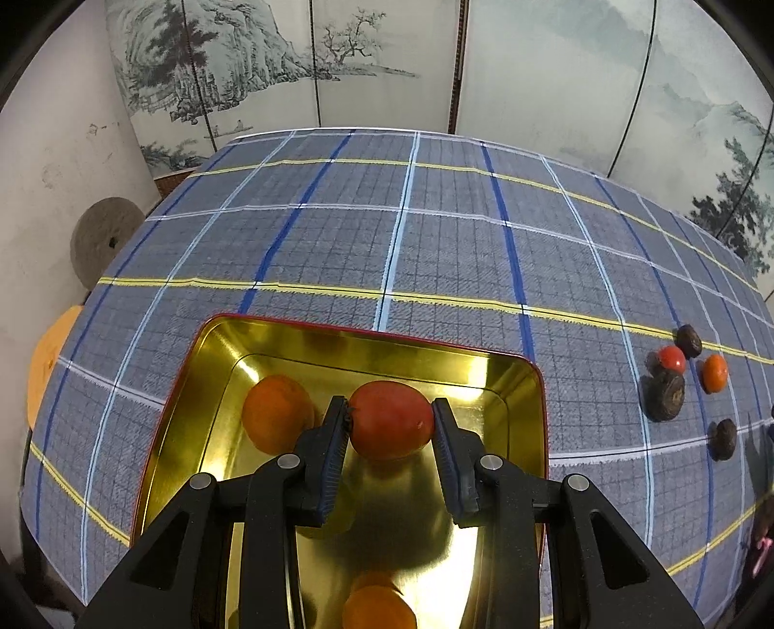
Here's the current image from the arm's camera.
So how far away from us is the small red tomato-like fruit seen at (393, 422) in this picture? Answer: 10.0 centimeters
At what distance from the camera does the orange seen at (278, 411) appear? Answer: 12.9 centimeters
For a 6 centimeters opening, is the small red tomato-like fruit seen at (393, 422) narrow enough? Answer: yes
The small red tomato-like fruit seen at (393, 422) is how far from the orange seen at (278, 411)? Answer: 6.1 centimeters
